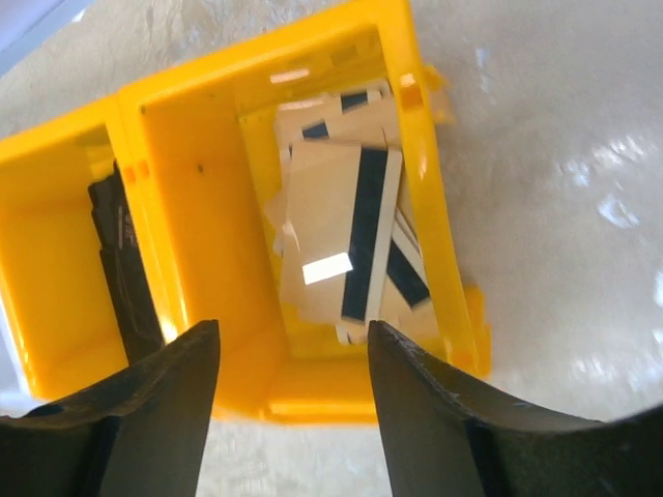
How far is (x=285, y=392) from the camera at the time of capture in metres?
0.230

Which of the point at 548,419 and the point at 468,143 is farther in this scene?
the point at 468,143

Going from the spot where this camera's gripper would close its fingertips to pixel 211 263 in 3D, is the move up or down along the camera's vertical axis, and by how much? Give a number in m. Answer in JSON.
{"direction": "up", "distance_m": 0.021}

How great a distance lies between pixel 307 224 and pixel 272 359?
3.05 inches

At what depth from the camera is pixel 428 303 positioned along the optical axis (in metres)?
0.214

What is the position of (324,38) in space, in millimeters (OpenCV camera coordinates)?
(-2, -69, 148)

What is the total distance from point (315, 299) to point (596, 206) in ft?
0.437

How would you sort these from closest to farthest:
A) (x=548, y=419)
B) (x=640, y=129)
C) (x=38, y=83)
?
(x=548, y=419) → (x=640, y=129) → (x=38, y=83)

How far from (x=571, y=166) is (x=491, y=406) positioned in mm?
157

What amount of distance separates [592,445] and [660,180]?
0.189 metres

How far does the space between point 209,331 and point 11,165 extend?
0.558 ft

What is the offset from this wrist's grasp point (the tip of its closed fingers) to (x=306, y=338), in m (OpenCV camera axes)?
(-0.002, 0.023, 0.109)

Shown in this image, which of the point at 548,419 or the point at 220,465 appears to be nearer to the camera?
the point at 548,419

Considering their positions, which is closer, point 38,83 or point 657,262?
point 657,262

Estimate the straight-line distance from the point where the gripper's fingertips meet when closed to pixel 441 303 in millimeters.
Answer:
51

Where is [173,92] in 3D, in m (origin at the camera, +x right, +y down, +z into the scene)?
(-0.061, -0.060, 0.170)

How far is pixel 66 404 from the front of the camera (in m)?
0.072

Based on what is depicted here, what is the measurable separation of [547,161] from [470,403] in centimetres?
15.6

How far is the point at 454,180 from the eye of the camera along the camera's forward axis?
21.8 cm

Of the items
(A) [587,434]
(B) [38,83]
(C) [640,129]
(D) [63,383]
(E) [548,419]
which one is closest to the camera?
(A) [587,434]

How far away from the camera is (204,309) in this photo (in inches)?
7.70

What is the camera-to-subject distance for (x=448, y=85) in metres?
0.210

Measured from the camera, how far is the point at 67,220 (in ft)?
0.869

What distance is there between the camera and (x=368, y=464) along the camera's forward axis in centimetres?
26.9

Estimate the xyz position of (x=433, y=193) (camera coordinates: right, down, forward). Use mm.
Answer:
(32, -18, 147)

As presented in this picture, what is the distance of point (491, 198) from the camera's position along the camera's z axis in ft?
0.703

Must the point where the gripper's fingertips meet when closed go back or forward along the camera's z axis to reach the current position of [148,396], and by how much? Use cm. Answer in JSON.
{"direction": "back", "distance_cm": 6.9}
